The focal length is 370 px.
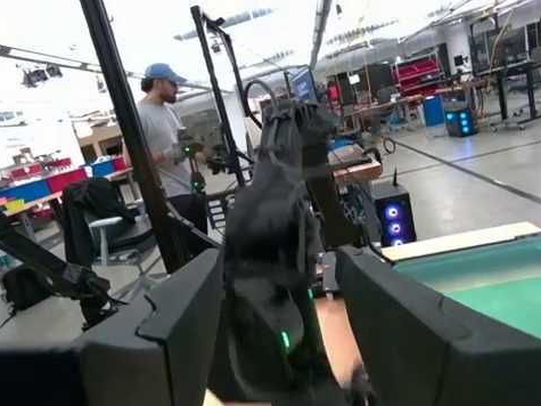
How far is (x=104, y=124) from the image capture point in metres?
5.11

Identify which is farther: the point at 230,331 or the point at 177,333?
the point at 230,331

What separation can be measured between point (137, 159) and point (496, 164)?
15.008 ft

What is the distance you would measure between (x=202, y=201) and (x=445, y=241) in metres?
1.65

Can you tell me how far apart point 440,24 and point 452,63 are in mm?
617

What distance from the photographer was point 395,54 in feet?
19.13

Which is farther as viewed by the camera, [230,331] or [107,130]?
[107,130]

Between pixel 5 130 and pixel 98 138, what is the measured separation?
1.12m

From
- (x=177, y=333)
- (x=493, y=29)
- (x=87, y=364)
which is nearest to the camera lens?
(x=87, y=364)

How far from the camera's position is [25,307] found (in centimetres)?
355.1

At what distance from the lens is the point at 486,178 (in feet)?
13.01

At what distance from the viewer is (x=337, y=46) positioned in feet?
18.84

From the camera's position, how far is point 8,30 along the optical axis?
10.409 ft

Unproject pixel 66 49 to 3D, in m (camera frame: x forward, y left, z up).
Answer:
(3.941, 2.253, 1.693)

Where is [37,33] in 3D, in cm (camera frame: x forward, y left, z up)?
(349.1, 229.9, 166.6)

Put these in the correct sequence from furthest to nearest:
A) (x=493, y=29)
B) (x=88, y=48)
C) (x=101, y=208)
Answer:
(x=493, y=29) > (x=88, y=48) > (x=101, y=208)

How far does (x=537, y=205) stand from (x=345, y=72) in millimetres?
3607

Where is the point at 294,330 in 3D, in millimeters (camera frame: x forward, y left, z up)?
(254, -16, -87)

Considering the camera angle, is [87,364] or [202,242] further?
[202,242]

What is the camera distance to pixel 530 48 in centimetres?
559.7

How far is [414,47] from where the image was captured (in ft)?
19.12

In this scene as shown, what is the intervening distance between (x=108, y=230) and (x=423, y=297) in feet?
9.80

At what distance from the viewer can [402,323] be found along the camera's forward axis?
73 mm
